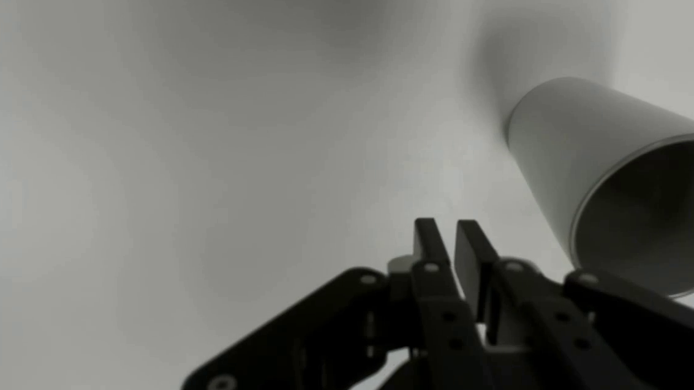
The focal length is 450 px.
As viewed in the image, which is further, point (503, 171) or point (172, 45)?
point (503, 171)

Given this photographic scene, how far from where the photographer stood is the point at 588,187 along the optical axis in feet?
0.607

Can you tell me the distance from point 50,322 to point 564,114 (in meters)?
0.447

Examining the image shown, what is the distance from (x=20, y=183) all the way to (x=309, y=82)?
9.10 inches

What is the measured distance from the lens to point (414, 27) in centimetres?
28.1

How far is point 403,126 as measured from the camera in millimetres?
312

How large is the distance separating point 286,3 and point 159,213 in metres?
0.185

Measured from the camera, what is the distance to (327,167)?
32.9cm

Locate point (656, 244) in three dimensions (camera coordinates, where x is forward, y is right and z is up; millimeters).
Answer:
(238, 169, -27)

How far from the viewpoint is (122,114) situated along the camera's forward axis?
31.6 cm

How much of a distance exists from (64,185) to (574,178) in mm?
345

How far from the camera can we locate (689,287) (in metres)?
0.210

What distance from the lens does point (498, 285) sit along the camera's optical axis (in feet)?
0.396

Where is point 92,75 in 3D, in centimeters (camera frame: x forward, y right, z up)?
(30.3, -16.7, 7.9)

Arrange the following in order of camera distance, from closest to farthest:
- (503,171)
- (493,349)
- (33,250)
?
(493,349) → (503,171) → (33,250)

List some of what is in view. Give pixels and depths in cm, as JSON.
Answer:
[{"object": "mug", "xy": [585, 132], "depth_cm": 21.2}]

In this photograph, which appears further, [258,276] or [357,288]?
[258,276]

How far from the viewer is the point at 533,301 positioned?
10.2 cm
